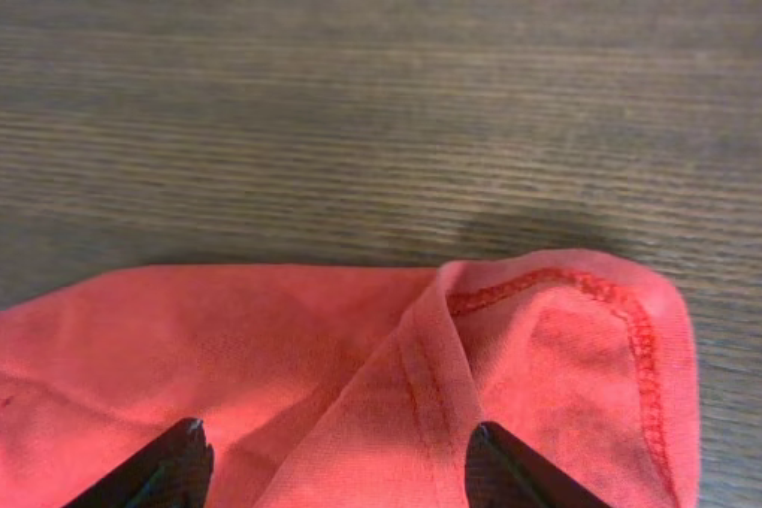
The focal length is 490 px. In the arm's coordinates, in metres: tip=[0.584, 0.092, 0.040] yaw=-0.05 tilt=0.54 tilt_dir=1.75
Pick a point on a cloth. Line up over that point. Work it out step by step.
Cloth: at (342, 366)
Going straight down, the gripper lands at: (346, 424)
Error right in the picture ≈ -0.003 m
Error up in the picture ≈ 0.012 m
Picture right, in the arm's axes = (cos(yaw), sin(yaw)) = (cos(-0.05), sin(-0.05)) = (0.999, -0.050)
Picture up, in the arm's axes = (-sin(yaw), cos(yaw)) = (0.050, 0.999)
Move = error right × picture right + error up × picture up = -0.003 × (0.999, -0.050) + 0.012 × (0.050, 0.999) = (-0.002, 0.012) m
Goal = tip + move = (0.584, 0.092) + (-0.002, 0.012) = (0.582, 0.104) m
Distance to move = √((-0.002)² + 0.012²) = 0.012 m
Already lined up (within 0.02 m)? 0.012 < 0.02, so yes
